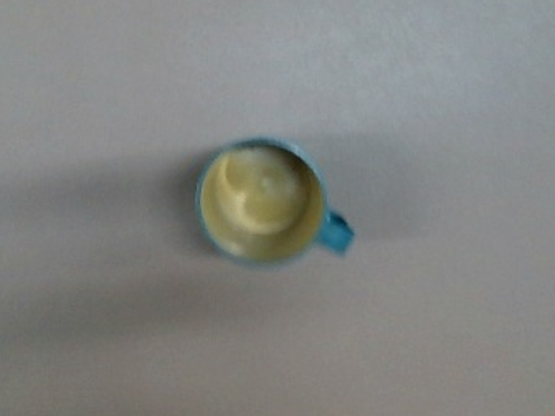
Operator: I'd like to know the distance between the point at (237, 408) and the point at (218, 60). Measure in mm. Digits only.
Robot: 280
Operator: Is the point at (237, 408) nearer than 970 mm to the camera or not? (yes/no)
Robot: yes
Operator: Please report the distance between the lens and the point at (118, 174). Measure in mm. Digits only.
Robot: 495
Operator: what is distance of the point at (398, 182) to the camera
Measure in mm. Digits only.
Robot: 496
